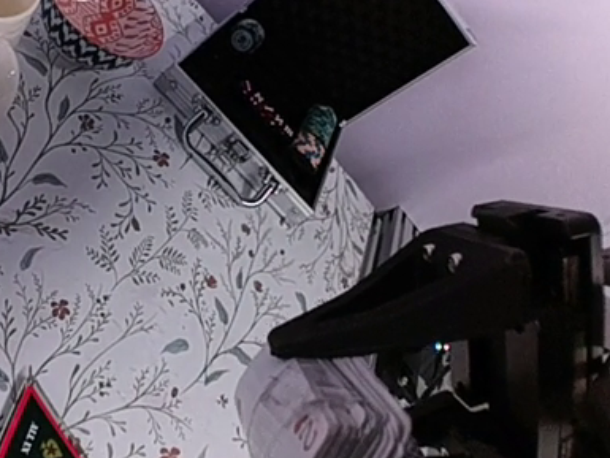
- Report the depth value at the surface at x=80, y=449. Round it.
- 28 centimeters
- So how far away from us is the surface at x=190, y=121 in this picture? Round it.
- 48 centimeters
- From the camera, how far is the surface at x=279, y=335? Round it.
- 16 centimeters
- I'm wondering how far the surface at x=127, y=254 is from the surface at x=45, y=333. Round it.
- 10 centimeters
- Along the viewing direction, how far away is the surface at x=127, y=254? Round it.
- 38 centimeters
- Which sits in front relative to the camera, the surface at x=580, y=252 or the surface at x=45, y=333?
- the surface at x=580, y=252
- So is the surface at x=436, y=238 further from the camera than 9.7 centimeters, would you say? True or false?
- true
